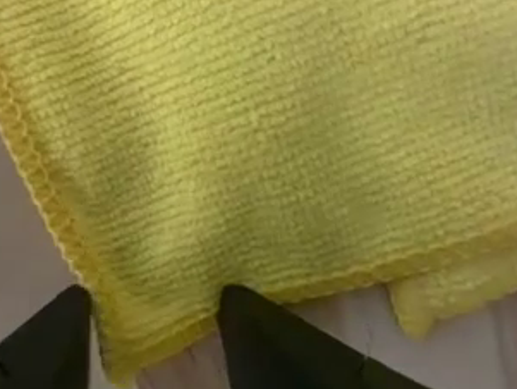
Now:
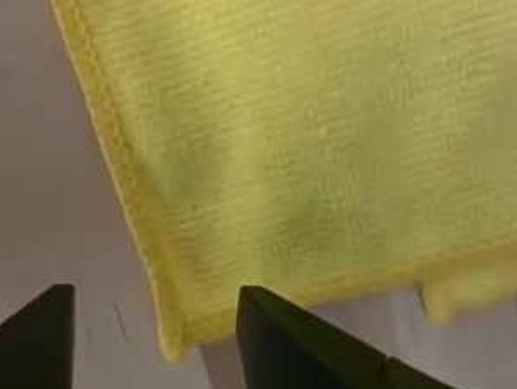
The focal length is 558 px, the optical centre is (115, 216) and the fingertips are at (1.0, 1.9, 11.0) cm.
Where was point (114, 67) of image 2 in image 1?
[15, 59]
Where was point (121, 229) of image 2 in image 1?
[41, 246]
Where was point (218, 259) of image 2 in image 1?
[156, 268]
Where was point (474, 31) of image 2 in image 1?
out of view
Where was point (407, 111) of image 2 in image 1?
[350, 87]
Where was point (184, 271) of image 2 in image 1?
[120, 284]
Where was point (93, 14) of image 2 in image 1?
out of view
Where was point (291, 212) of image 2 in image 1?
[230, 211]
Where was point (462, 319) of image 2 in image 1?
[439, 326]
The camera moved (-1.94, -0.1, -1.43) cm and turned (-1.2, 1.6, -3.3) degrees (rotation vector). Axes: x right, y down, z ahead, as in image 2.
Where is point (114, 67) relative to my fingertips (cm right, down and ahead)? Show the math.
Same point in image 1: (15, 59)
Lens distortion: small
Without the rotation = (15, 59) rotated by (1.2, -1.6, 3.3) degrees = (8, 39)
Parallax in x = 8 − 114 = -106 px
Pixels from centre = 8 − 115 = -107 px
Depth = (focal length × move right − pixels from centre × move ahead) ÷ parallax = (558 × (-1.94) − (-107) × (-1.43)) ÷ (-106) = (-1082.52 − 153.01) ÷ (-106) = -1235.53 ÷ (-106) = 11.7 cm
Right of the camera = (x − centre x) × depth ÷ focal length = (114 − 115) × 11.7 ÷ 558 = 0.0 cm
Down from the camera = (y − centre y) × depth ÷ focal length = (67 − 216) × 11.7 ÷ 558 = -3.1 cm
From the fingertips = (right, down, depth) − fingertips = (0.0, -3.1, 11.7) − (1.0, 1.9, 11.0) = (-1.0, -5.0, 0.7) cm
If I closed now, would that point be between the fingertips? no
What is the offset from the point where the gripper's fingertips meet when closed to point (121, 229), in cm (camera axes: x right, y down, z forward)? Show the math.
Same point in image 1: (41, 246)
Lens distortion: small
Without the rotation = (41, 246) rotated by (1.2, -1.6, 3.3) degrees = (24, 230)
Parallax in x = 24 − 121 = -97 px
Pixels from centre = 24 − 115 = -91 px
Depth = (focal length × move right − pixels from centre × move ahead) ÷ parallax = (558 × (-1.94) − (-91) × (-1.43)) ÷ (-97) = (-1082.52 − 130.13) ÷ (-97) = -1212.65 ÷ (-97) = 12.5 cm
Right of the camera = (x − centre x) × depth ÷ focal length = (121 − 115) × 12.5 ÷ 558 = 0.1 cm
Down from the camera = (y − centre y) × depth ÷ focal length = (229 − 216) × 12.5 ÷ 558 = 0.3 cm
From the fingertips = (right, down, depth) − fingertips = (0.1, 0.3, 12.5) − (1.0, 1.9, 11.0) = (-0.9, -1.6, 1.5) cm
If I closed now, would that point be between the fingertips? no
